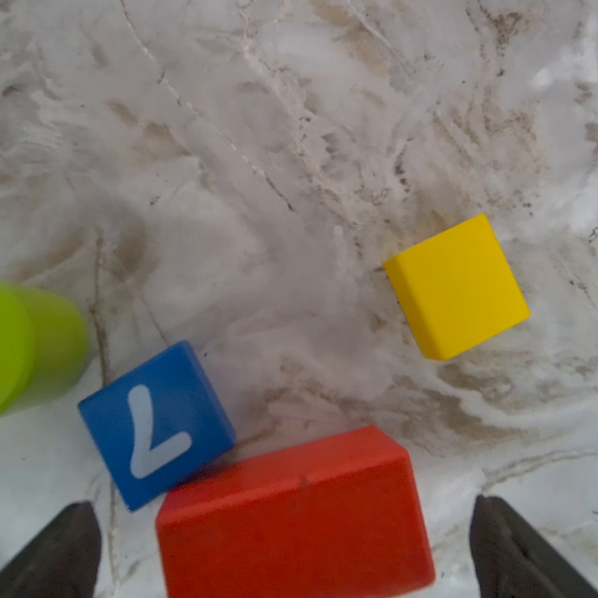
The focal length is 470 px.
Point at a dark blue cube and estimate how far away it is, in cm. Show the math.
Pixel: (161, 427)
Opposite edges: (103, 457), (214, 392)
Apparent size = sqrt((214 - 103)^2 + (457 - 392)^2) = 129 px
Real size: about 3.1 cm
Distance from the camera = focal length * real size / apparent size = 470 * 3.1 / 129 = 11.3 cm
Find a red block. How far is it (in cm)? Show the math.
Pixel: (294, 539)
Opposite edges: (164, 574), (418, 504)
Apparent size = sqrt((418 - 164)^2 + (574 - 504)^2) = 263 px
Real size: about 6.0 cm
Distance from the camera = focal length * real size / apparent size = 470 * 6.0 / 263 = 10.7 cm
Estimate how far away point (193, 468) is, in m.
0.120
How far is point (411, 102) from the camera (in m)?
0.151
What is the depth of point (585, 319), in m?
0.148
